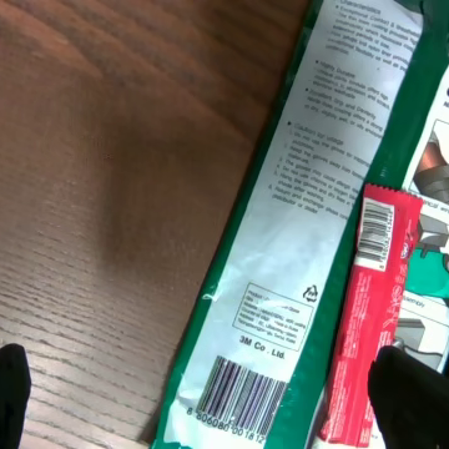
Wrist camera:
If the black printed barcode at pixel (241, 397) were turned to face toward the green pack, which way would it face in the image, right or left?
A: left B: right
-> B: right
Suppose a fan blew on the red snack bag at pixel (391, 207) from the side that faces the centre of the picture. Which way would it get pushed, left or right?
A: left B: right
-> B: right
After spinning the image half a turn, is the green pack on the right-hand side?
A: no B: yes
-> A: no
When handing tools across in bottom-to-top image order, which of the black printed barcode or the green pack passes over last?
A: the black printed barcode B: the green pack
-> B: the green pack
